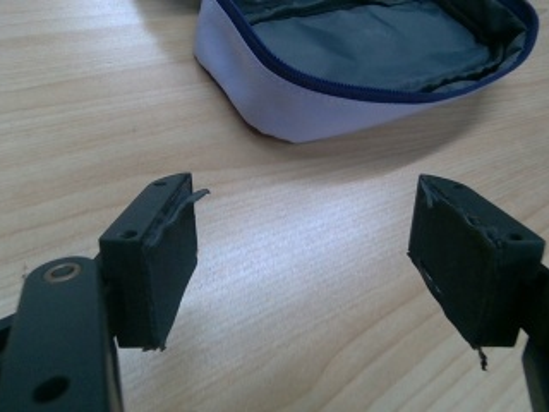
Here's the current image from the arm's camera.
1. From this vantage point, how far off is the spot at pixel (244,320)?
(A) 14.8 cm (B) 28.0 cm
A
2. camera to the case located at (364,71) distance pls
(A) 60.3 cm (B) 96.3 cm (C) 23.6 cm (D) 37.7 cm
C
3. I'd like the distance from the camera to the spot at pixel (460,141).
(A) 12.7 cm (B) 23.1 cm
B
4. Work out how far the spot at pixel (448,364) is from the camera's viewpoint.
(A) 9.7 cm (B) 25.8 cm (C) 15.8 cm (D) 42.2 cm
C
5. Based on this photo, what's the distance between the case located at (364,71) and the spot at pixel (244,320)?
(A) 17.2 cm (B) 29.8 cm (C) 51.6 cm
A
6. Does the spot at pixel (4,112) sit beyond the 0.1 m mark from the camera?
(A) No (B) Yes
B
